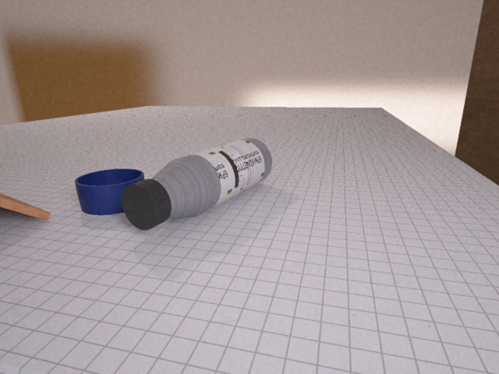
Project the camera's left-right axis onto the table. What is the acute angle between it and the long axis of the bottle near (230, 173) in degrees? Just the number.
60

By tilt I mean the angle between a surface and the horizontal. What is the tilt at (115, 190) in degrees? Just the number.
89

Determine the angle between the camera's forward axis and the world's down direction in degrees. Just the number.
72

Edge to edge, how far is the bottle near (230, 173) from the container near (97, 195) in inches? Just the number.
0.9

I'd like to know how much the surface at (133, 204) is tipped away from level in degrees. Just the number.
90

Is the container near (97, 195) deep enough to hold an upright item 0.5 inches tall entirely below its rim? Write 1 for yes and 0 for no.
1

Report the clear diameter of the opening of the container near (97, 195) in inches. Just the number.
1.9

